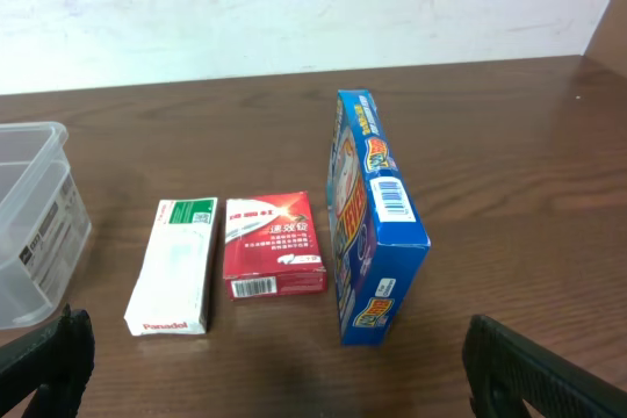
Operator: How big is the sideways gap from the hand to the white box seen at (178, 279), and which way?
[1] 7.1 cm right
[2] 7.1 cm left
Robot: 2
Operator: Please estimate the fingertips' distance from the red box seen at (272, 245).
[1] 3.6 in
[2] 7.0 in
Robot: 2
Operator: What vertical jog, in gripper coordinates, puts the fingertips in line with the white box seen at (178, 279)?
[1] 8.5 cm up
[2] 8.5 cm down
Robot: 2
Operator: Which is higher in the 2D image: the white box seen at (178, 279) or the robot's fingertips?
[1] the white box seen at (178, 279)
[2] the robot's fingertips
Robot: 1
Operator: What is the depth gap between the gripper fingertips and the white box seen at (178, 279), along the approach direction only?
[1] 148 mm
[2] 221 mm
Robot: 1
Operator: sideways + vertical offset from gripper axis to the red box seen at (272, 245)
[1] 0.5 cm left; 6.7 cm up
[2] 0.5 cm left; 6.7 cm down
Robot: 2
